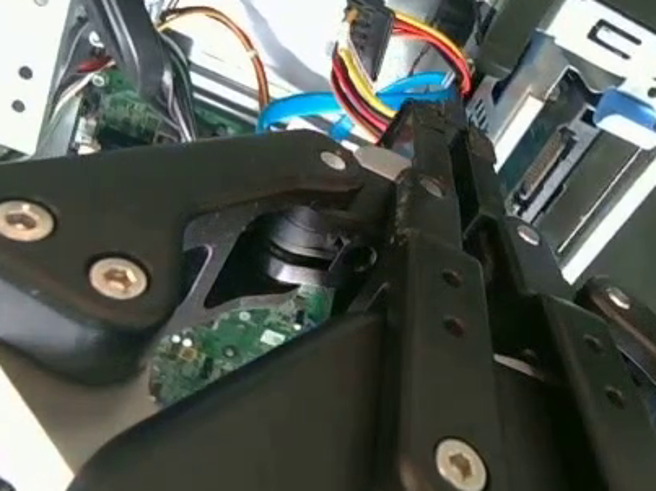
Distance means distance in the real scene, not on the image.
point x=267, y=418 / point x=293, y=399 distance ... 0.4 cm
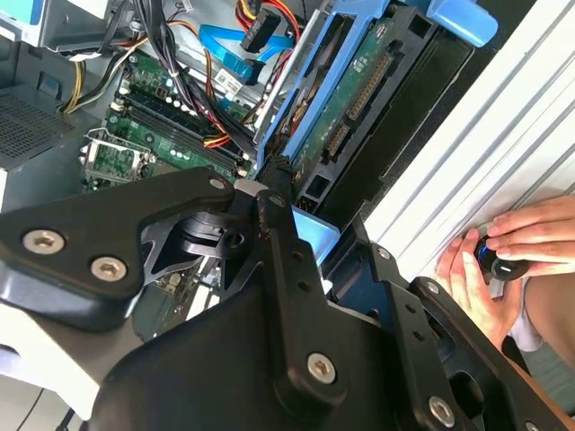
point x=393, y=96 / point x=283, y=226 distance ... 5.6 cm
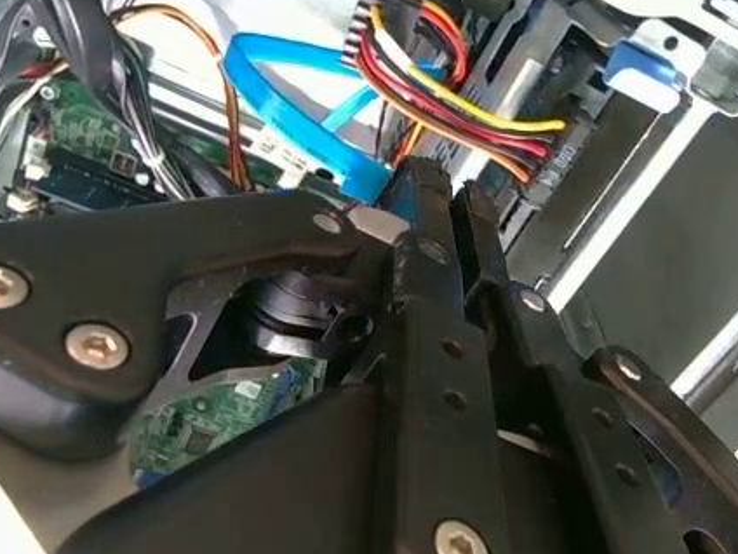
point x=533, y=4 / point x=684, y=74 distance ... 5.5 cm
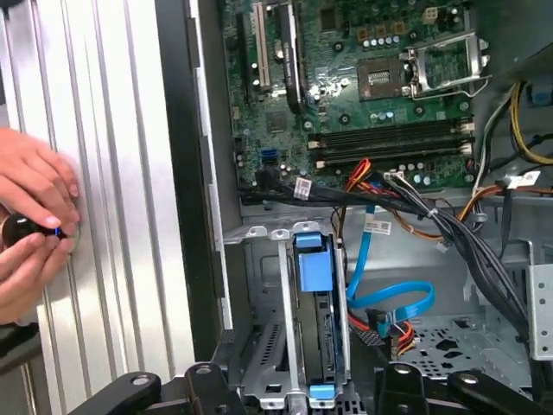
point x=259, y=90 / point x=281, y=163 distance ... 8.1 cm
